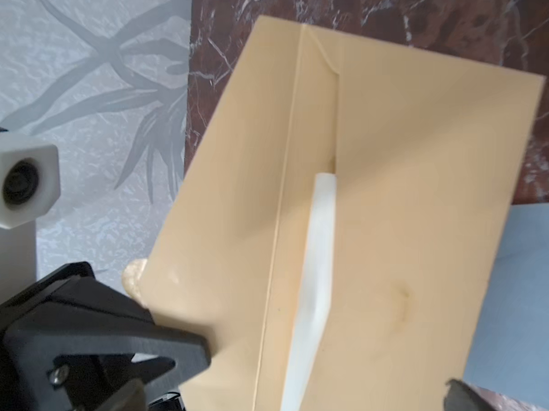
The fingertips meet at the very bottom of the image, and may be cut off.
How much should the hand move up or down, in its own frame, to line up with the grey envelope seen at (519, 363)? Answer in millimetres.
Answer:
down by 67 millimetres
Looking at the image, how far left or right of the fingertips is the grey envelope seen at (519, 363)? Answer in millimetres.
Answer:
right by 135 millimetres
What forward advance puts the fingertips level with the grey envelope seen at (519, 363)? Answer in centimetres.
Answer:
6.7 centimetres
